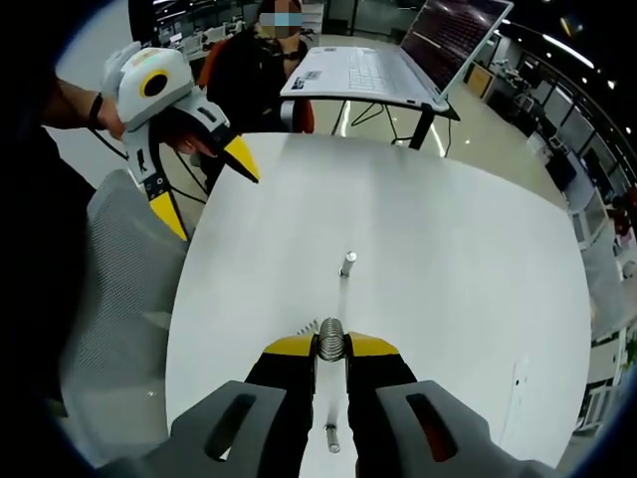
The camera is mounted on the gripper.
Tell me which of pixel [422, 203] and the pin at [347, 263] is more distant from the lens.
pixel [422, 203]

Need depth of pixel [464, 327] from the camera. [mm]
246 mm

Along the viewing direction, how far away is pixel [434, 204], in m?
0.338 m

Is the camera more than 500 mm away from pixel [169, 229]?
nope

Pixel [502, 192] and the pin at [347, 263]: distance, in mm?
467 mm

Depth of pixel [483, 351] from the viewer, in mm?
227 mm

